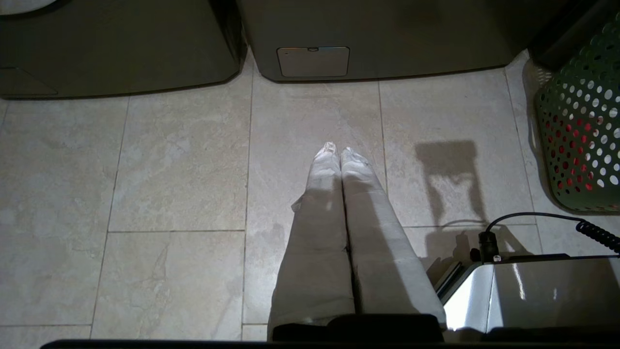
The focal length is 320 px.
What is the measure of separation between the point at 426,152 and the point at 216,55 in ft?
1.836

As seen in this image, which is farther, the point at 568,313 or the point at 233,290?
the point at 233,290

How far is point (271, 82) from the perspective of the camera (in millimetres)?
856

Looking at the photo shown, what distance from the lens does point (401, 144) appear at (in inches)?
31.09

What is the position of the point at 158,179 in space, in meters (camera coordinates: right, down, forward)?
(-0.377, 0.004, 0.782)

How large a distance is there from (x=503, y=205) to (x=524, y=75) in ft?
1.201

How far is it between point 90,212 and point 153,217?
0.164 metres

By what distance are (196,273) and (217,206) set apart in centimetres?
15.9

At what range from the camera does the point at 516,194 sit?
742 mm

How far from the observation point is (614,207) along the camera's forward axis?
1.975 ft

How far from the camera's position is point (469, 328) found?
1.494 feet

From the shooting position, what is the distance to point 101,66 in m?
0.720

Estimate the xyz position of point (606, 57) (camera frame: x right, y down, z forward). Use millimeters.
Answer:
(538, -218, 567)

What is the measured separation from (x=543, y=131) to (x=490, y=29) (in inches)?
10.99

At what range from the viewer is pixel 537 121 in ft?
2.562

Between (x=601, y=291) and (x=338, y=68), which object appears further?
(x=338, y=68)

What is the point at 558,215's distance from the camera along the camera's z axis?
717mm

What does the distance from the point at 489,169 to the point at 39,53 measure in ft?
3.436

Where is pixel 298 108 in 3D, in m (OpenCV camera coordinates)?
(-0.029, -0.183, 0.829)

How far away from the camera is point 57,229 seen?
76.2cm

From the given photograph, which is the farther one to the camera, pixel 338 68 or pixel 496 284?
pixel 338 68
